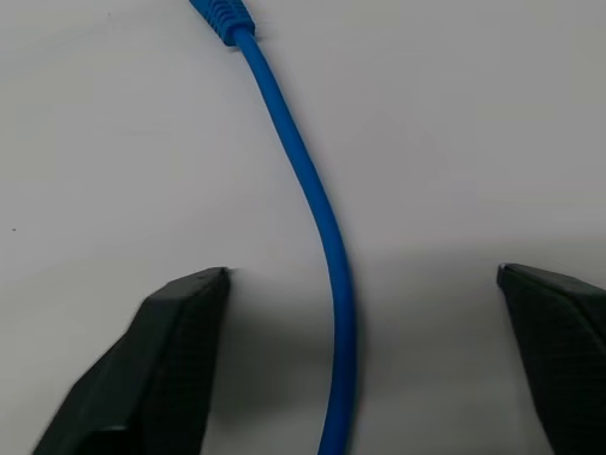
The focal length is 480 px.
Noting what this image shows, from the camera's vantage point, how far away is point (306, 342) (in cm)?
9.4

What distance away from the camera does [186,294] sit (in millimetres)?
79

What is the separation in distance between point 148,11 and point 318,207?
0.248 ft

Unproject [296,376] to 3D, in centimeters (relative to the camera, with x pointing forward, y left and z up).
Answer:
(9.2, 0.1, -2.9)

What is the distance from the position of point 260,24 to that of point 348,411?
96mm

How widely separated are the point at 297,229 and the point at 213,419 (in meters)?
0.042

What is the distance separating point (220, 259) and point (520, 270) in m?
0.060

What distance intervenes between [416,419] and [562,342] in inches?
1.18

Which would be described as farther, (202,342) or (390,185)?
(390,185)

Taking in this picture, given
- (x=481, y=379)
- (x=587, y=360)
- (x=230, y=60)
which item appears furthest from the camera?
(x=230, y=60)

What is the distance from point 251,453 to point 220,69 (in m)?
0.090

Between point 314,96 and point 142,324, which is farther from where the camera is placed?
point 314,96

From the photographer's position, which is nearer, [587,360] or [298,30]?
[587,360]

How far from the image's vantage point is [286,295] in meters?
0.098

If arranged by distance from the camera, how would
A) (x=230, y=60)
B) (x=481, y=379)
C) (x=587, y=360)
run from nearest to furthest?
1. (x=587, y=360)
2. (x=481, y=379)
3. (x=230, y=60)

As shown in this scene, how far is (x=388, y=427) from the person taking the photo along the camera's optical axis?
8.7 centimetres

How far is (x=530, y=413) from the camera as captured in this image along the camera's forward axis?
0.286 feet

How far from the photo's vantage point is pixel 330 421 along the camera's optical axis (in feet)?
0.282

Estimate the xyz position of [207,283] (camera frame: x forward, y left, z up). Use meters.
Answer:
(0.085, 0.017, -0.010)

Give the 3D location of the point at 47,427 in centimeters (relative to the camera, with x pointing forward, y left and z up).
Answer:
(6.1, 3.3, -2.6)

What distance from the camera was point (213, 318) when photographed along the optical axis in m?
0.086

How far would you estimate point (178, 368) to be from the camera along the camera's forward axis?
0.231ft

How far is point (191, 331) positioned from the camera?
2.98 inches
